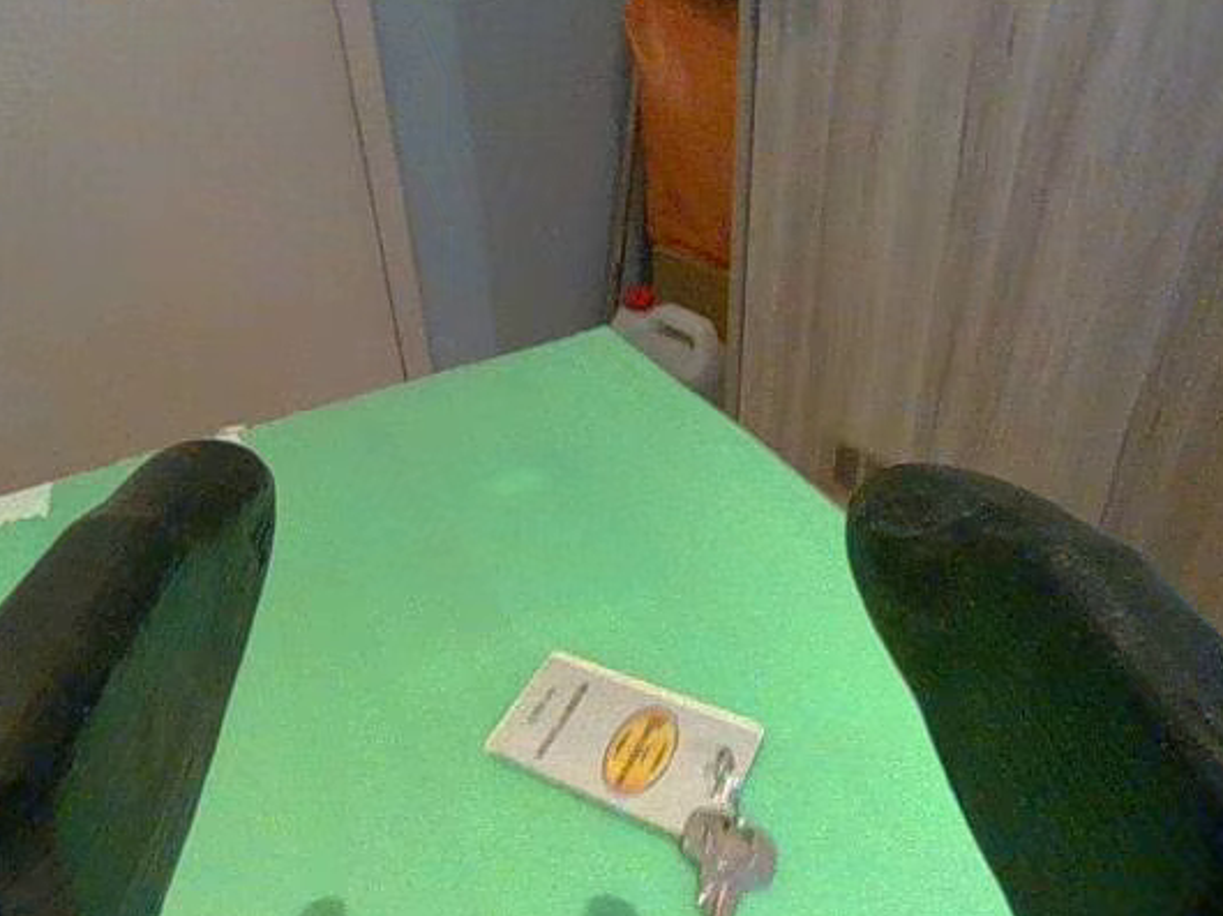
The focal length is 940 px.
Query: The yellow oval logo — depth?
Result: 12.3 inches
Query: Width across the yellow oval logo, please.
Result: 0.8 inches
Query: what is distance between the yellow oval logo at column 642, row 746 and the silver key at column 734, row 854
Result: 1.8 inches
